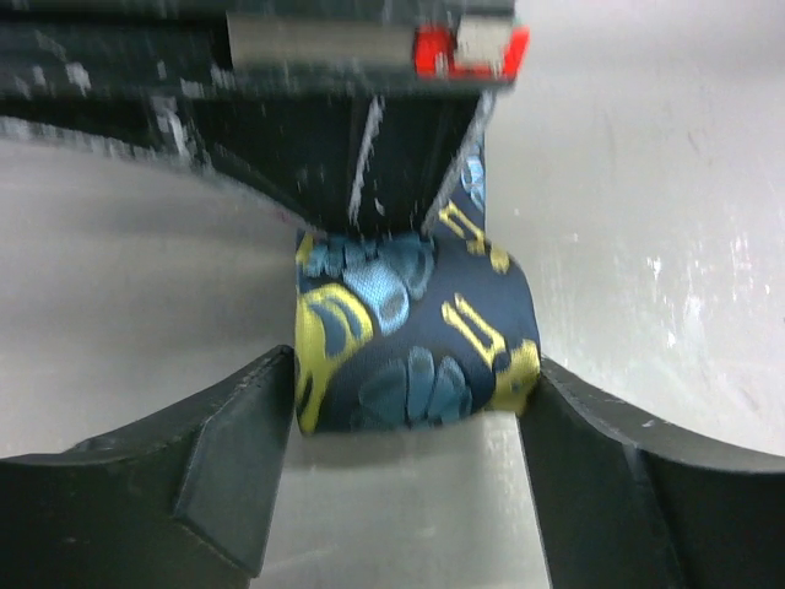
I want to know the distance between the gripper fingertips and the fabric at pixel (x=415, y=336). It's 37 mm.
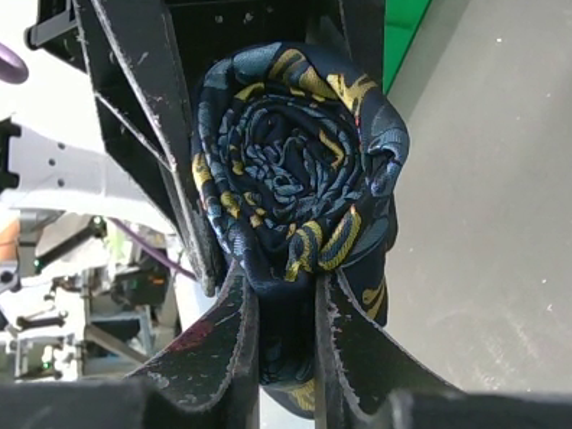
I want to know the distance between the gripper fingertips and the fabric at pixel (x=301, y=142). It's 34 mm.
